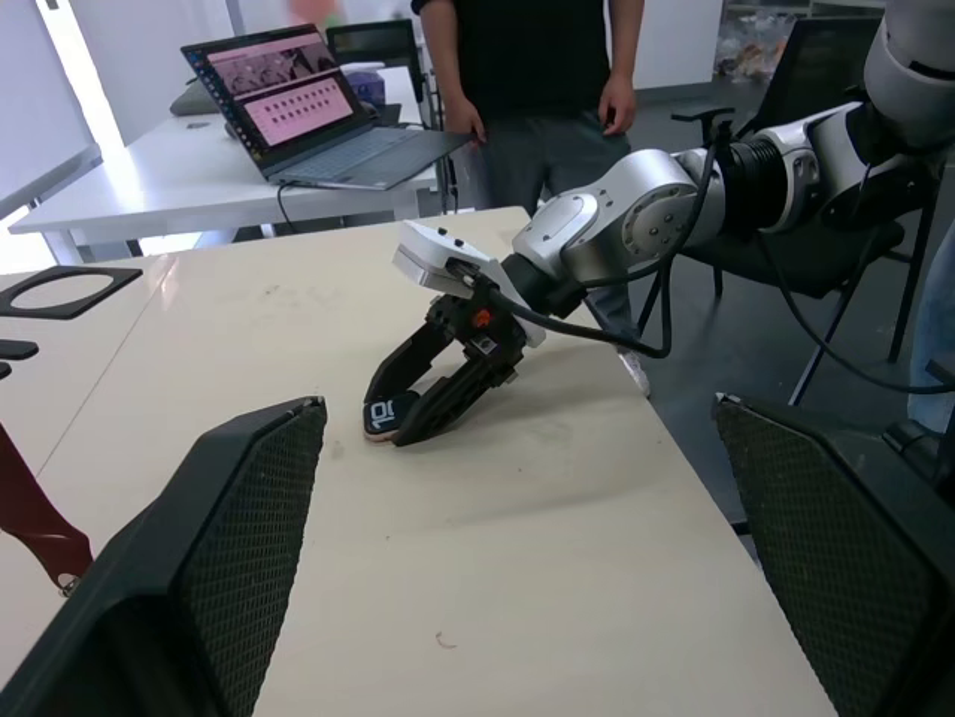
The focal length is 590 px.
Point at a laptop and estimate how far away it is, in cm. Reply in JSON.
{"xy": [276, 82], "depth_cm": 94.4}
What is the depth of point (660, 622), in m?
0.27
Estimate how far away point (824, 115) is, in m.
0.36
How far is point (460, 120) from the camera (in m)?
1.12
